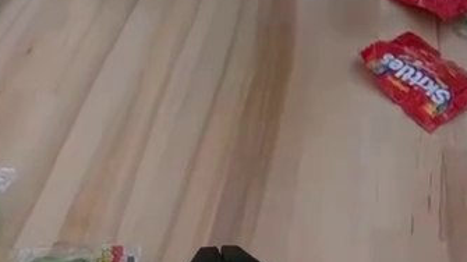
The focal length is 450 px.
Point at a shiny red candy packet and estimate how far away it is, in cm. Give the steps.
Position in the image: (424, 81)
Endpoints: (379, 41), (460, 112)
Span in the image = sqrt((460 - 379)^2 + (112 - 41)^2) = 108 px
True span ≈ 8.1 cm
Distance = focal length * true span / span in the image = 450 * 8.1 / 108 = 33.8 cm
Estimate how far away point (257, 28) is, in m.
0.377
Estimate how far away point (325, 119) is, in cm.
32.3
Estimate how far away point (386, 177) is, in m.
0.295
